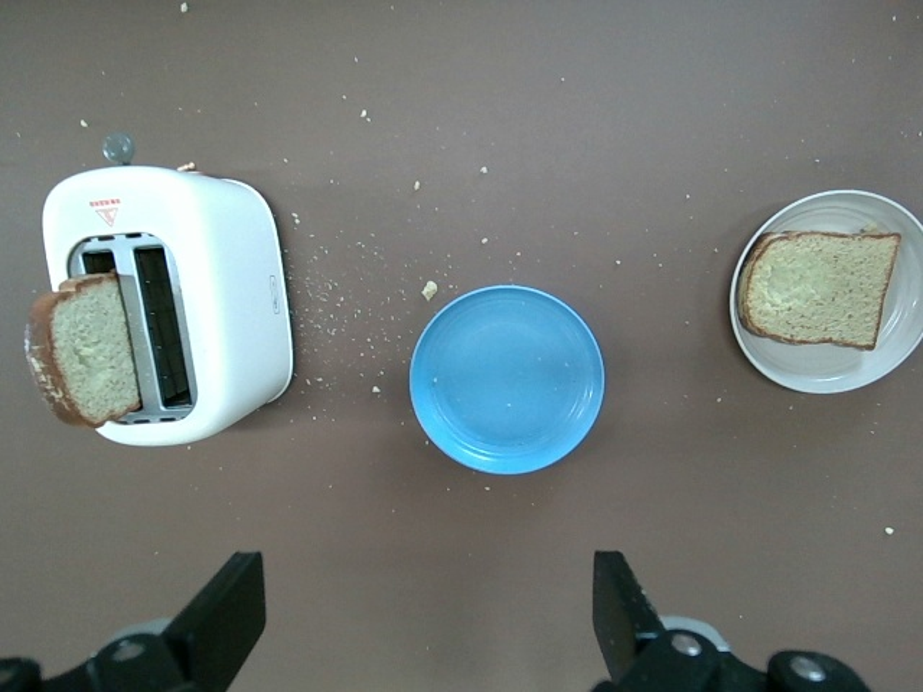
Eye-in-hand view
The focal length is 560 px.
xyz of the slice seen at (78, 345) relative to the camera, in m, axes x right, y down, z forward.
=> (-0.274, -0.005, 0.391)
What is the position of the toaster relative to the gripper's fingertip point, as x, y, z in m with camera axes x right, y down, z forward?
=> (-0.201, -0.146, 0.258)
